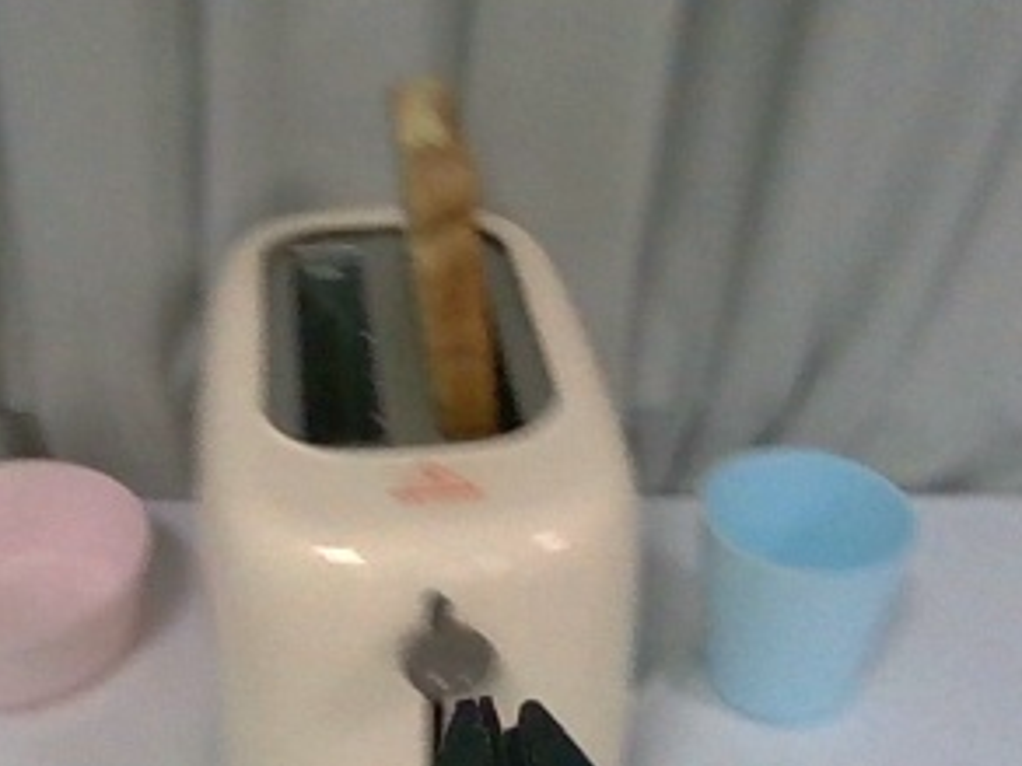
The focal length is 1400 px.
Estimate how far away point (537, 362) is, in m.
0.445
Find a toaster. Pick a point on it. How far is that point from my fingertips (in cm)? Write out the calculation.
Where the fingertips would meet: at (439, 728), depth ≈ 10.0 cm
Toaster: at (404, 571), depth ≈ 36.9 cm
Ahead = object depth − fingertip depth = 36.9 − 10.0 = 26.9 cm
Right of the fingertips ≈ 1.2 cm
Down from the fingertips ≈ 1.9 cm
Straight-line distance = √(ahead² + right² + down²) = √(26.9² + 1.2² + 1.9²) = 27.0 cm
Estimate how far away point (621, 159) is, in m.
0.514
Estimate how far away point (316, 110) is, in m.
0.524
